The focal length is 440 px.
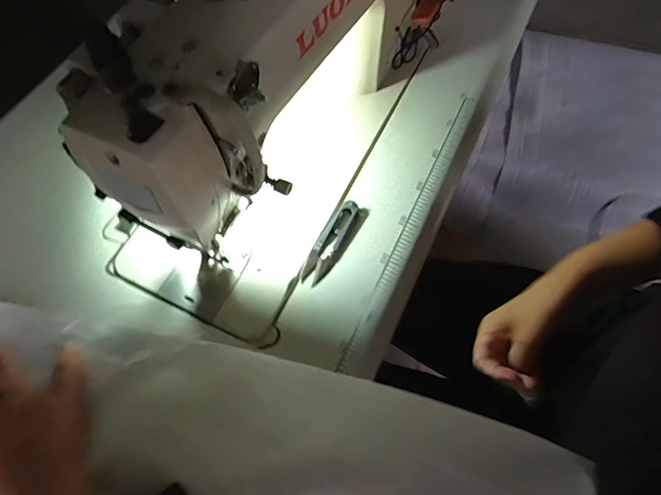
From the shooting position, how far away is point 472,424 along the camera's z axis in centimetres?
26.6

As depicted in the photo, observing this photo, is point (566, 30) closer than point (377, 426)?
No

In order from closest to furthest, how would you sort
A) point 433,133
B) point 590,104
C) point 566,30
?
point 433,133
point 590,104
point 566,30

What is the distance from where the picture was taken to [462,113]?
1.838ft

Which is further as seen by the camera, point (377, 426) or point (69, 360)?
point (69, 360)

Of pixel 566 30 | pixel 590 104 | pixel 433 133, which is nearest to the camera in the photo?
pixel 433 133

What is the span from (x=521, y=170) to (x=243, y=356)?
0.666m

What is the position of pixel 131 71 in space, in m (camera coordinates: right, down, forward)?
(-0.115, -0.101, 0.256)

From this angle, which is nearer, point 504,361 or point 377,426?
point 377,426

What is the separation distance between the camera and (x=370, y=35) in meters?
0.493

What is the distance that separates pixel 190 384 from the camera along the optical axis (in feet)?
1.161

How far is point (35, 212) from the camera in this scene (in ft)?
1.771

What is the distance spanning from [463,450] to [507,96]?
2.451ft

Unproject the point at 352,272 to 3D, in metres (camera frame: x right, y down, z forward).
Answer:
(0.022, 0.025, 0.452)

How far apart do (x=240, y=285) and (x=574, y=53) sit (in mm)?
881

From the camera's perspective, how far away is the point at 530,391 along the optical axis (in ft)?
1.426

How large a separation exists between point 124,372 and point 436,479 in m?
0.259

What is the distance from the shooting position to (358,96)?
0.572 m

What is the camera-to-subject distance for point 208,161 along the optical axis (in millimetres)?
290

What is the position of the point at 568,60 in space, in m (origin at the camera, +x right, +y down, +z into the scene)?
(0.479, -0.377, 0.895)

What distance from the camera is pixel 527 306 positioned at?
0.448m

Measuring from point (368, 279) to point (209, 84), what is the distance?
0.249 metres

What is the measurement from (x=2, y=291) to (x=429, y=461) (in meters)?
0.424
